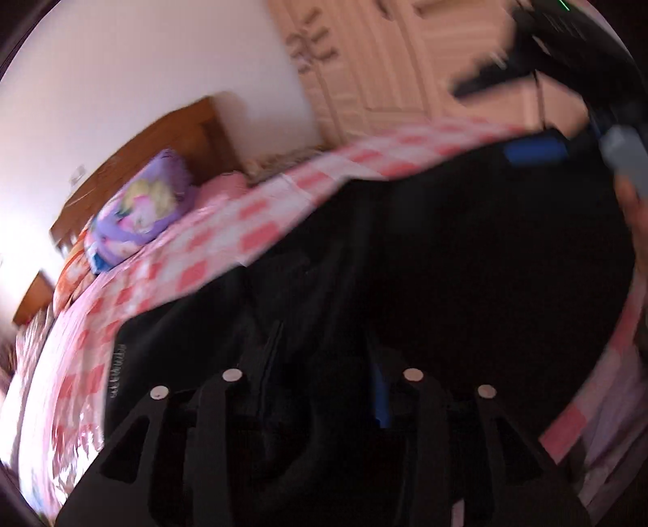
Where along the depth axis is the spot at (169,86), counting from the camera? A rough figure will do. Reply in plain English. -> The depth of the spot at (169,86) is 109 cm.
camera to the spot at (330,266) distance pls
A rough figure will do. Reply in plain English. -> The estimated depth of the spot at (330,266) from the camera is 18 cm.
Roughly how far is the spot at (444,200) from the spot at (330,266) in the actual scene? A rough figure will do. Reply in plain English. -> In the real scene, the spot at (444,200) and the spot at (330,266) are separated by 13 cm, point to point.
